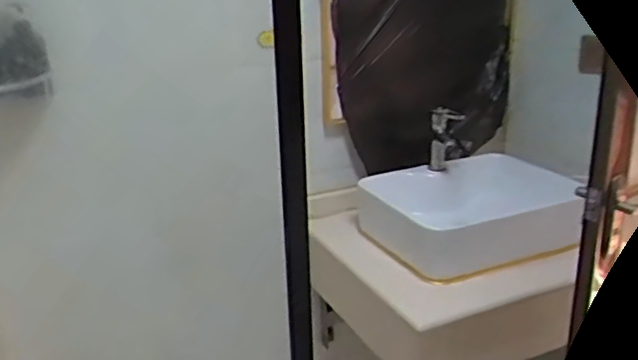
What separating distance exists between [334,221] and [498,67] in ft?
1.91

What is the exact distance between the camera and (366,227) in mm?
1491

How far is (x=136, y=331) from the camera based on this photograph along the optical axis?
4.961 feet

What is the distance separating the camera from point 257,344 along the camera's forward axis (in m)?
1.63

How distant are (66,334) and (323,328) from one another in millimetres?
676

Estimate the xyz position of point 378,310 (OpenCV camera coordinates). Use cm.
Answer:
(12.5, 27.7, 132.0)

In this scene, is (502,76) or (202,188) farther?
(502,76)

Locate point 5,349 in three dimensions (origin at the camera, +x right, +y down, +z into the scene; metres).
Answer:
(-0.695, 0.376, 1.379)

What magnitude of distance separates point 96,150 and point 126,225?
0.621 feet

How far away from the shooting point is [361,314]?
1.40 metres

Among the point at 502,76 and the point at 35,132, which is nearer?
the point at 35,132

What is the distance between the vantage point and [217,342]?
5.221 ft

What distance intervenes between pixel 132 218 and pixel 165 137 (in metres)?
0.20

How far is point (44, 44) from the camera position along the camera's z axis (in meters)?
1.19

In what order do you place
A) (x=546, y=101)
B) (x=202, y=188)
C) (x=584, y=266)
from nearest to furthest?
(x=584, y=266) < (x=202, y=188) < (x=546, y=101)

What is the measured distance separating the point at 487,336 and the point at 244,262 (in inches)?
23.00

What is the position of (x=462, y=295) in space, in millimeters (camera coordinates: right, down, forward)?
(289, 233, 1253)

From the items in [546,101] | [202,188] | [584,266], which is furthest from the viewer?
[546,101]

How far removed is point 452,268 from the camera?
131.7 cm

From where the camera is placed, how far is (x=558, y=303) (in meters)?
1.29

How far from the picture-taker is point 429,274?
4.331ft

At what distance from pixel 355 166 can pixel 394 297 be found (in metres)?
0.42

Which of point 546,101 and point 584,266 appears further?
point 546,101
